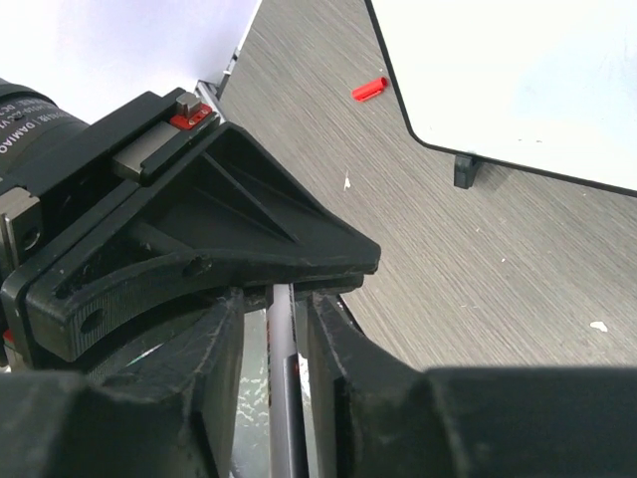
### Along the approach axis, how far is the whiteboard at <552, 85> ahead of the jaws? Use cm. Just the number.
15.6

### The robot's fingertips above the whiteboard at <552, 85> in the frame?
no

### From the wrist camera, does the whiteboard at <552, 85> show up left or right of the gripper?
right

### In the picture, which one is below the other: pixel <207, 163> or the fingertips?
the fingertips

